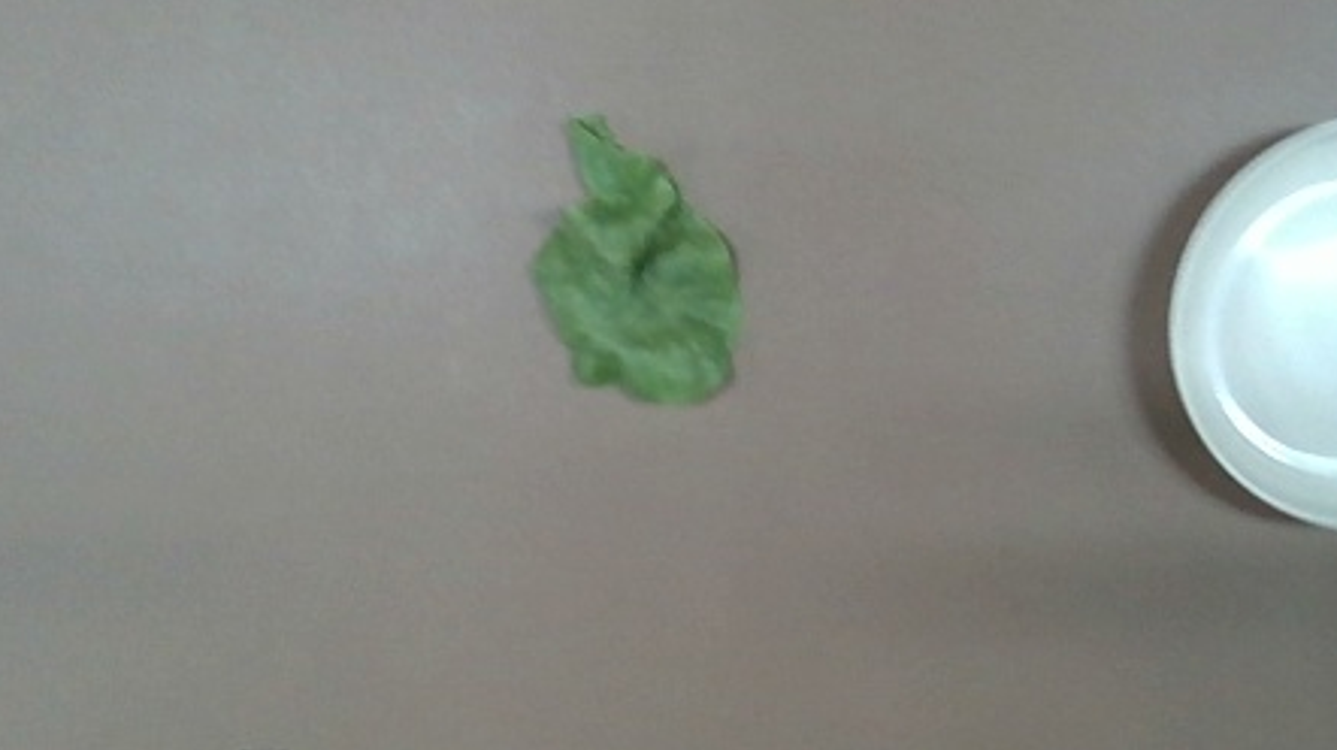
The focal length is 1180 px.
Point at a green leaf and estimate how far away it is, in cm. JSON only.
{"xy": [633, 273], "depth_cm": 57.6}
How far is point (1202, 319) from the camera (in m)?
0.563
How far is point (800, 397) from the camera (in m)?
0.590
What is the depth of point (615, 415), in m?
0.594
